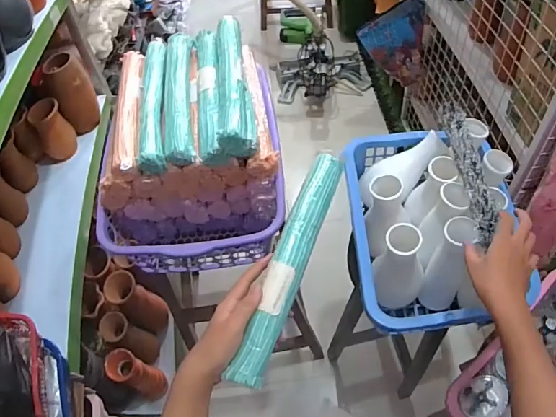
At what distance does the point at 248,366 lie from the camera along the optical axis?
0.464 m

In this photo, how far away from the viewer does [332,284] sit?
145.4 centimetres

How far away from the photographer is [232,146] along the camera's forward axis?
2.104ft

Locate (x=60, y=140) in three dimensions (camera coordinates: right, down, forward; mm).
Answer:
(-594, -163, 1092)

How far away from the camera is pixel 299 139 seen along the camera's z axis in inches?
77.01

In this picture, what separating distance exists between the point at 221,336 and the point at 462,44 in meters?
1.139

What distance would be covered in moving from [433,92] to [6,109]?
137.8 cm

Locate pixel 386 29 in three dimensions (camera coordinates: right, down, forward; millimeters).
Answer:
(380, -625, 1426)

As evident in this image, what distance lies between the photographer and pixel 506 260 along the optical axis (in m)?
0.503

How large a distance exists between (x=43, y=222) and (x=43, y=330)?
0.988 feet

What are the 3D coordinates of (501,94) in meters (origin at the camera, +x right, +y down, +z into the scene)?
(0.584, -0.283, 1.020)

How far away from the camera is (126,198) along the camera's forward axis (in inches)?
27.77

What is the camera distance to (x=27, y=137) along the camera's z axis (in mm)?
1081

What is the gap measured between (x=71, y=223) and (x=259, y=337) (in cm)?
74.1

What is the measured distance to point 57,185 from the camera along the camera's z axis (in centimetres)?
109.5

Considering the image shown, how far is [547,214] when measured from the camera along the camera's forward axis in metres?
0.826
